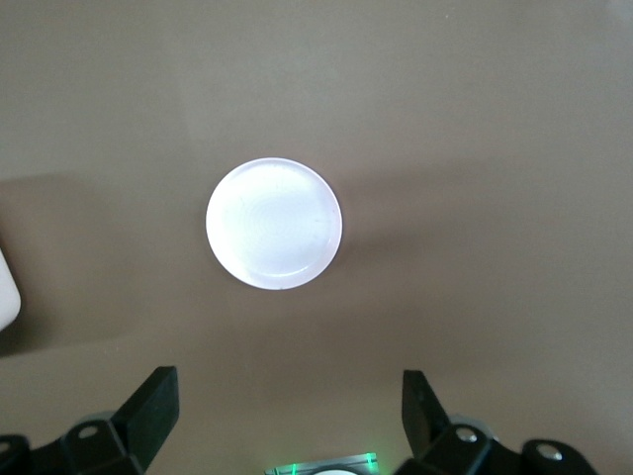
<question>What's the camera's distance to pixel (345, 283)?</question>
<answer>Around 566 mm.</answer>
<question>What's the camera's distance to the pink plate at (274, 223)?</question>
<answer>Around 537 mm.</answer>
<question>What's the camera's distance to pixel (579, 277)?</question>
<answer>Around 566 mm.</answer>
